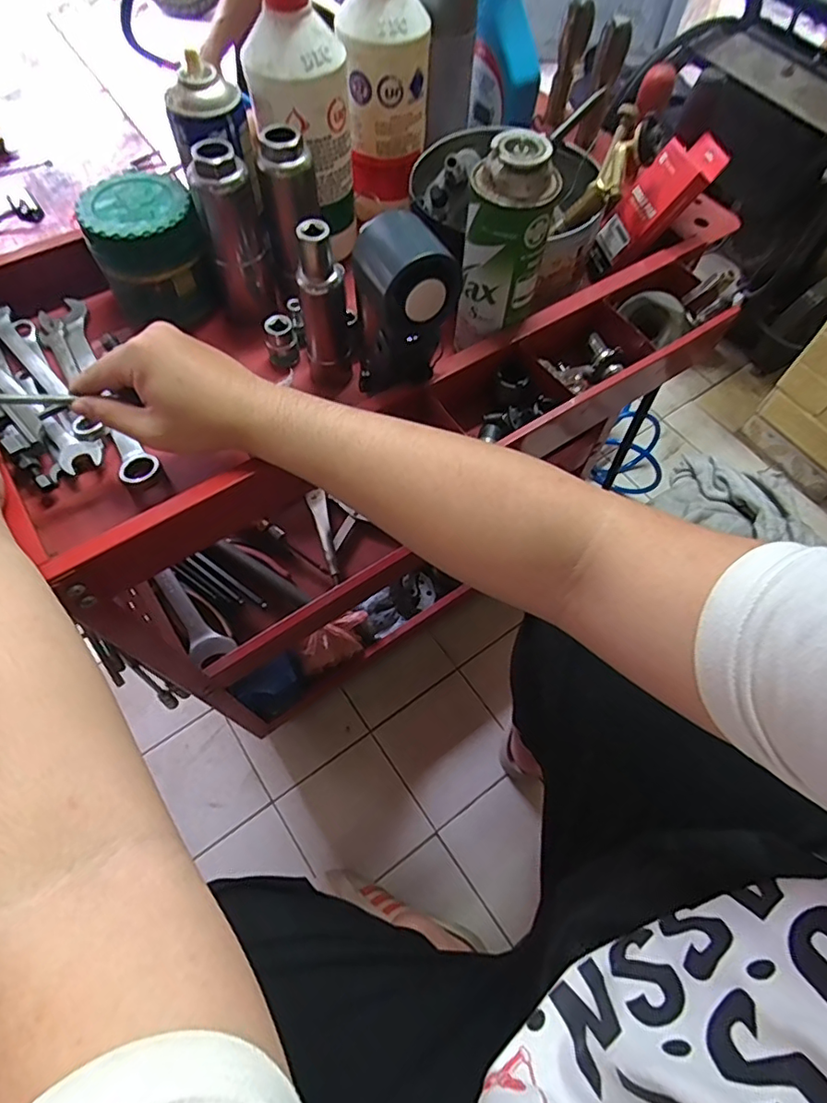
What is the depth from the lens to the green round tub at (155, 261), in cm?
52.5
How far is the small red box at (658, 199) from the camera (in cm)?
55.3
